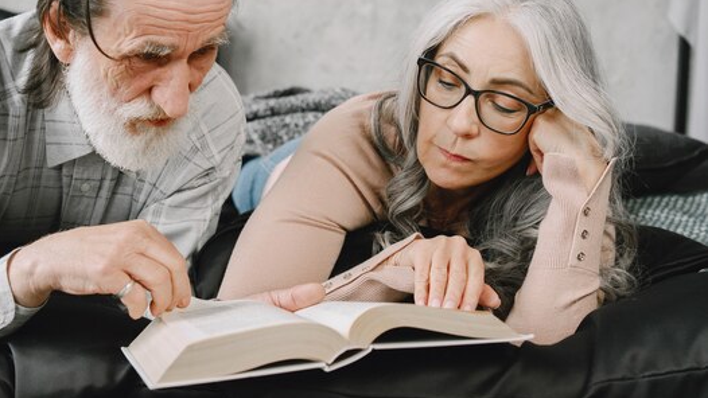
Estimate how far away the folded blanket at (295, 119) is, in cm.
252.1
